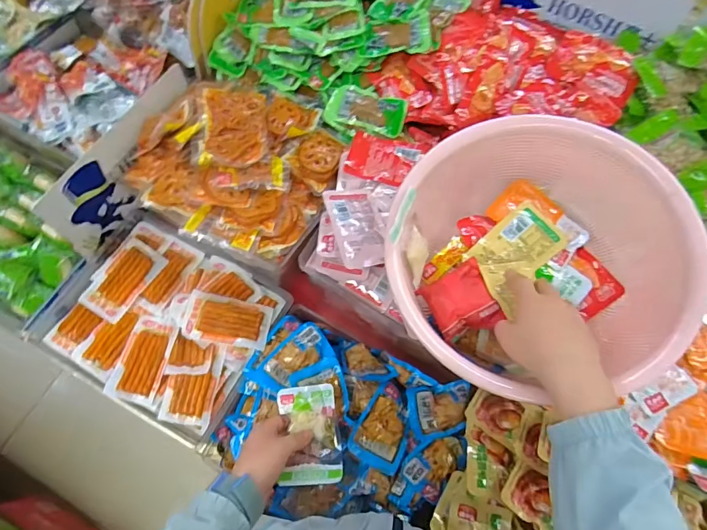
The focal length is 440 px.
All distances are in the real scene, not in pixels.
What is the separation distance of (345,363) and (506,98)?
0.435 meters

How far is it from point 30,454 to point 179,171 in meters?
1.300

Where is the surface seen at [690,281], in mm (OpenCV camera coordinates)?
(334, 16, 434)

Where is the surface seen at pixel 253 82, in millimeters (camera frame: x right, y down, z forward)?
(-158, -288, 690)

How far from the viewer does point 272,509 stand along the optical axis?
1.828 ft

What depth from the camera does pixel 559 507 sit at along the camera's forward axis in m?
0.362

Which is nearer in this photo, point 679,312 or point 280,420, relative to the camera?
point 679,312

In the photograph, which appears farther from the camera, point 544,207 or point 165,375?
point 165,375

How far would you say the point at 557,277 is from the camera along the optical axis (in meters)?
0.532

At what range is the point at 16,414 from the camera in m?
1.386

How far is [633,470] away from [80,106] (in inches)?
34.17

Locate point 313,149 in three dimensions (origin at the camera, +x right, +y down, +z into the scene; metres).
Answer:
(-0.059, -0.169, 0.642)

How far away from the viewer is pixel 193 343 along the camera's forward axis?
0.624 metres

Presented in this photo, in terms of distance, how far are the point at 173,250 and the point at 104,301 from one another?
0.123 metres

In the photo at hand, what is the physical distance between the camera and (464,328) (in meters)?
0.505

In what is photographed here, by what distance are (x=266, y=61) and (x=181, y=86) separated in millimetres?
142

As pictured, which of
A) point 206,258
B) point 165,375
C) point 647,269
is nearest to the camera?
point 647,269

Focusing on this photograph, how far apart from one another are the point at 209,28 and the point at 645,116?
634mm

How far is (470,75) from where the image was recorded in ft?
2.058

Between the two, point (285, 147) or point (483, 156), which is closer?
point (483, 156)

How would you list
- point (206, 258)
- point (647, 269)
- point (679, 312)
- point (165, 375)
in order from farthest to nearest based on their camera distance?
point (206, 258)
point (165, 375)
point (647, 269)
point (679, 312)

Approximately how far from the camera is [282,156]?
645 millimetres

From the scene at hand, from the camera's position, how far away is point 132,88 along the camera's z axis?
0.726 m
